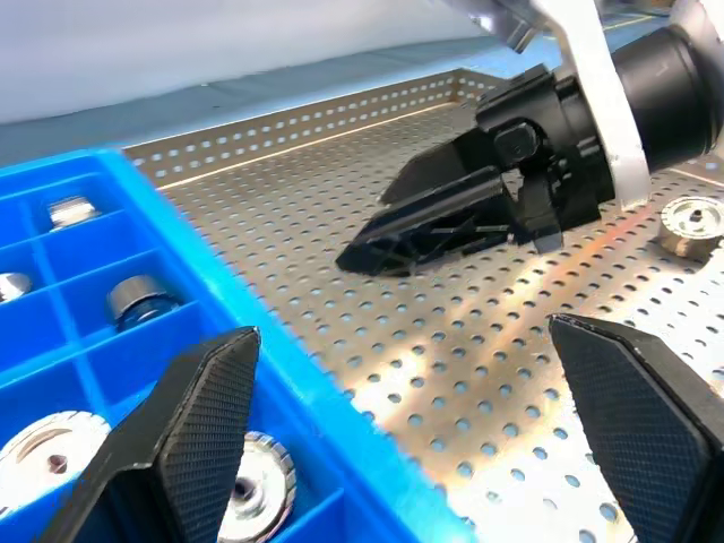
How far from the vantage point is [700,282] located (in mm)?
285

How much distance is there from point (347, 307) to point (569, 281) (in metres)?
0.145

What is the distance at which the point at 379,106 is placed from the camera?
49.7 cm

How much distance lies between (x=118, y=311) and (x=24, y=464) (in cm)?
7.5

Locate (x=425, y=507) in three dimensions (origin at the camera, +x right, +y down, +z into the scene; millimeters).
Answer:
(16, 59, 113)

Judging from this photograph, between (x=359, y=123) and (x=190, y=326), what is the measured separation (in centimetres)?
34.4

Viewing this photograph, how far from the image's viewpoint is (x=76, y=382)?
0.189 metres

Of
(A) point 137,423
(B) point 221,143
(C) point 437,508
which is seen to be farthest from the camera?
(B) point 221,143

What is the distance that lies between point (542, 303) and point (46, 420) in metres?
0.252

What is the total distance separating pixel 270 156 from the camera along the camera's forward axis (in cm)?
41.8

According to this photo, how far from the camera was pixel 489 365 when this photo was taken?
233mm

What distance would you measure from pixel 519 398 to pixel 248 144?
331mm

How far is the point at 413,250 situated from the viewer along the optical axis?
0.176 m

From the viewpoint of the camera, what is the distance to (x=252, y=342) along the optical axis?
100mm

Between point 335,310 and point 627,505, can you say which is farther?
point 335,310

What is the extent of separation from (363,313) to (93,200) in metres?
0.208

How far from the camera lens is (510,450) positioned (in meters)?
0.198

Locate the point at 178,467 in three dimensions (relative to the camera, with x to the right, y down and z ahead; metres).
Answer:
(-0.027, 0.028, 0.064)

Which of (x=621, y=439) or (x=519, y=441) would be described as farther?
(x=519, y=441)

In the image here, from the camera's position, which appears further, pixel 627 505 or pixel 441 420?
pixel 441 420

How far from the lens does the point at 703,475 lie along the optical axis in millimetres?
60

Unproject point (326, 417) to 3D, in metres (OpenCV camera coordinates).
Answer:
(-0.011, 0.042, 0.131)

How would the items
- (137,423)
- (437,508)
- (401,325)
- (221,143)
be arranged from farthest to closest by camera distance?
(221,143), (401,325), (437,508), (137,423)
